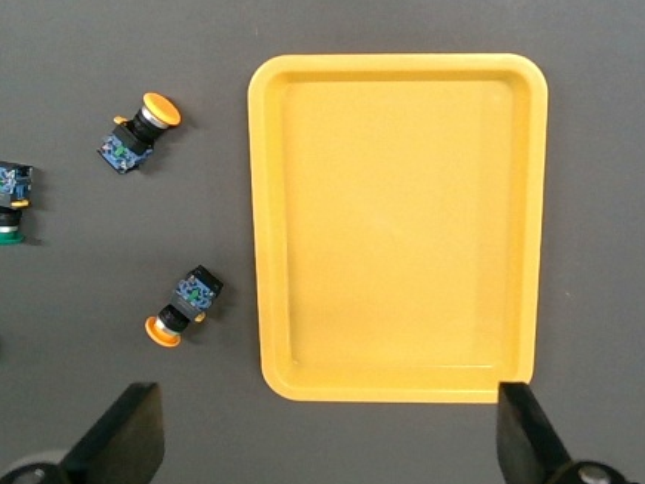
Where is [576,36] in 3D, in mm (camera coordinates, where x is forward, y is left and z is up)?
(491, -229, 186)

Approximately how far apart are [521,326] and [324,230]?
212 millimetres

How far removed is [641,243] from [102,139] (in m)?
0.535

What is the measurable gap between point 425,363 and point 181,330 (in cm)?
24.8

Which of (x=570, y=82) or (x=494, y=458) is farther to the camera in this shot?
(x=494, y=458)

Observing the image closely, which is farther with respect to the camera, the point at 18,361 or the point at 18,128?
the point at 18,361

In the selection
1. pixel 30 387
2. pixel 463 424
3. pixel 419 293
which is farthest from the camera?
pixel 30 387

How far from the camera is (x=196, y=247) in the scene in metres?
0.588

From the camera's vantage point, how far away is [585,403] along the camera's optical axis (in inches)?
23.11

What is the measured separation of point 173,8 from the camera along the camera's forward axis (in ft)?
1.722

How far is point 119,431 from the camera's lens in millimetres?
133

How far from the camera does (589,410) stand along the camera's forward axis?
1.932ft

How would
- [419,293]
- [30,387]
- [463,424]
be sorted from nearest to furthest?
[419,293], [463,424], [30,387]

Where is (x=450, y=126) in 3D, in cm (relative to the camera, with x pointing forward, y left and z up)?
(52.2, -11.9, 10.8)

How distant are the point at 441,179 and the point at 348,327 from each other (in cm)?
17.7

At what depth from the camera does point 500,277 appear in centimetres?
55.7

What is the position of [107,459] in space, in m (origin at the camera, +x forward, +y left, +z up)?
(0.126, 0.045, -0.046)

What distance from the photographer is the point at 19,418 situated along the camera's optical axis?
66.4 centimetres

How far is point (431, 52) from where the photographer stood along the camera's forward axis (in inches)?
20.05

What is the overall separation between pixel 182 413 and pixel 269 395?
9.9cm

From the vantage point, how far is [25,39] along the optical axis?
0.548m

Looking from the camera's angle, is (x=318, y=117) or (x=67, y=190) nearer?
(x=318, y=117)

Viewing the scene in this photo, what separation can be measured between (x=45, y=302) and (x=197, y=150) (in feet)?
0.777
